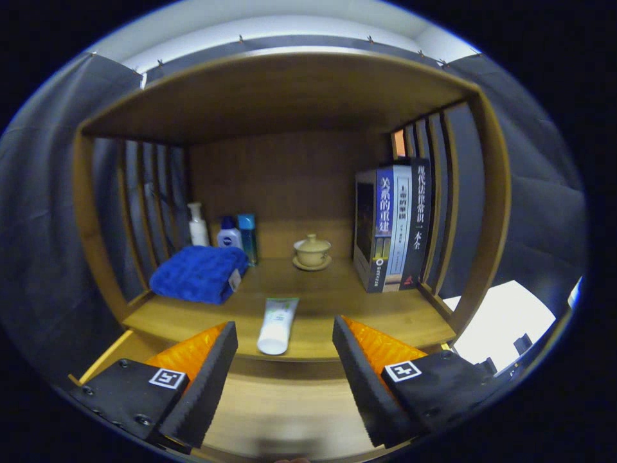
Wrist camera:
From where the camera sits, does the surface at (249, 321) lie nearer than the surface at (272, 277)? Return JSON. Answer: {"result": true}
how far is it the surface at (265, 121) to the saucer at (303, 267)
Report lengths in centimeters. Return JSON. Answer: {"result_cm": 39.5}
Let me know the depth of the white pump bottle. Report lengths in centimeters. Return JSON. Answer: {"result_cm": 50.2}
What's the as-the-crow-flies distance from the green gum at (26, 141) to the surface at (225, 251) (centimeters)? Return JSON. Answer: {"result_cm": null}
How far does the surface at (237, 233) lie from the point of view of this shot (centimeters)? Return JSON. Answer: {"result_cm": 50.3}
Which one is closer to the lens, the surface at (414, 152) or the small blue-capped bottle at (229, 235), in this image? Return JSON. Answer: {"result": "surface at (414, 152)"}
